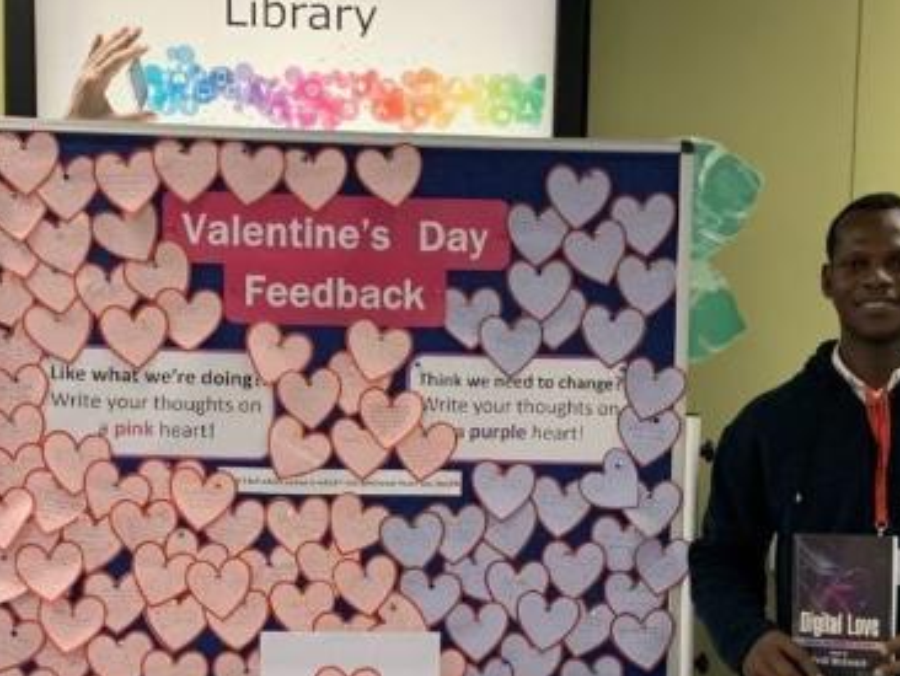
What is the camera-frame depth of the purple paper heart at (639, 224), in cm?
226.2
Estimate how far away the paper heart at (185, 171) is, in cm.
219.9
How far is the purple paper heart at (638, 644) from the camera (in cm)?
227.9
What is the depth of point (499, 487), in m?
2.24
